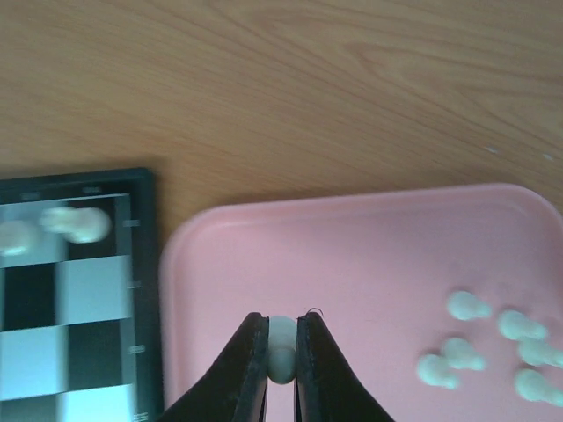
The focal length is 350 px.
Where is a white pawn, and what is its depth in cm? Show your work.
Position in the image: (515, 325)
Edge pixels: (516, 339), (527, 317)
Apparent size = √((527 − 516)² + (339 − 317)²) = 25 px
Real size ≈ 1.4 cm
Depth = focal length × real size ÷ apparent size = 350 × 1.4 ÷ 25 = 19.6 cm
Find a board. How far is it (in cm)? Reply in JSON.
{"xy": [81, 324], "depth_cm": 17.0}
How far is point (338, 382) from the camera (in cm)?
5.7
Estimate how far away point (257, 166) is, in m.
0.203
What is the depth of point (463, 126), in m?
0.212
